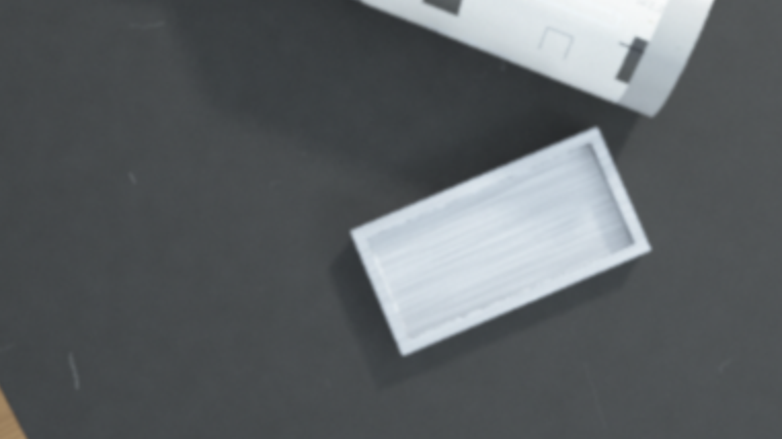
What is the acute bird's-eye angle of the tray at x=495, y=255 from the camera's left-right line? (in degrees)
23°
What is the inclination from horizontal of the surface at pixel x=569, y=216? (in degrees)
0°
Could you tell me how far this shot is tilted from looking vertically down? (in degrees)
6°
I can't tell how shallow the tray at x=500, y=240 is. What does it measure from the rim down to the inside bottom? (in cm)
1.0 centimetres
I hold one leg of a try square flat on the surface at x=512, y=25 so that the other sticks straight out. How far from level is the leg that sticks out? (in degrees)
35°
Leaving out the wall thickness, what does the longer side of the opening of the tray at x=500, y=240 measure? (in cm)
10.0 centimetres
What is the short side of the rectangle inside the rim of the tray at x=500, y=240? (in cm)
4.5 centimetres
